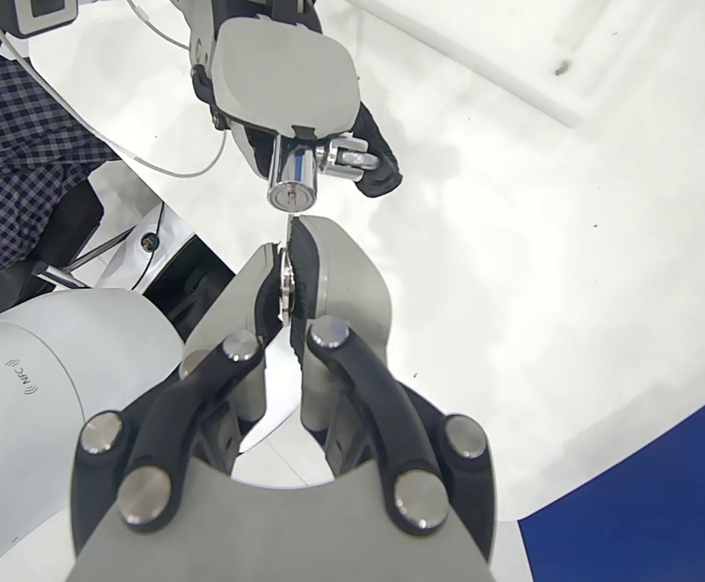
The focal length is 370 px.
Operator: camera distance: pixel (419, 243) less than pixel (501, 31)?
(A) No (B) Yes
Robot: A
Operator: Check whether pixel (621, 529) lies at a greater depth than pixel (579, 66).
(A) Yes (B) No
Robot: A
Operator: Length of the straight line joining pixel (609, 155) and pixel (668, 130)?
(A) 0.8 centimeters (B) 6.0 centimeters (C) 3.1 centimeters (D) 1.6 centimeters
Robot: B
